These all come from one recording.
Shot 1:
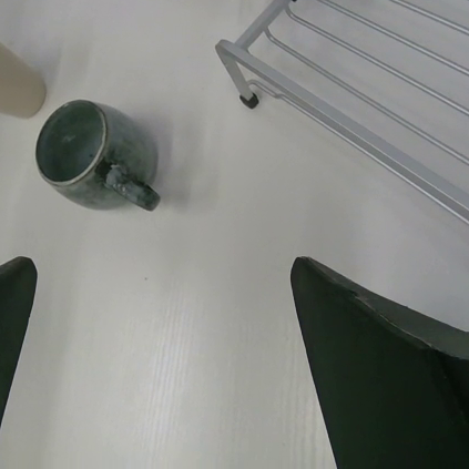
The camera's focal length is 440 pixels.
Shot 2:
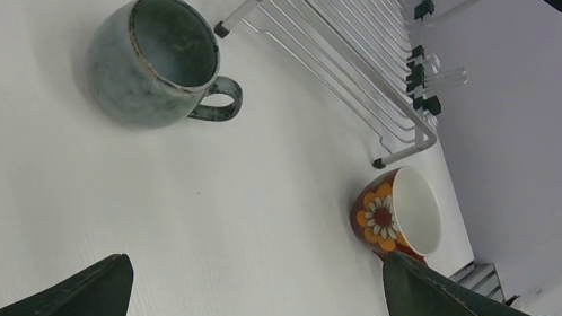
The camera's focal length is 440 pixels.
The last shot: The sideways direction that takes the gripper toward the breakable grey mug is left.
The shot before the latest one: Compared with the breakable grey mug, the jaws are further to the right in the image.
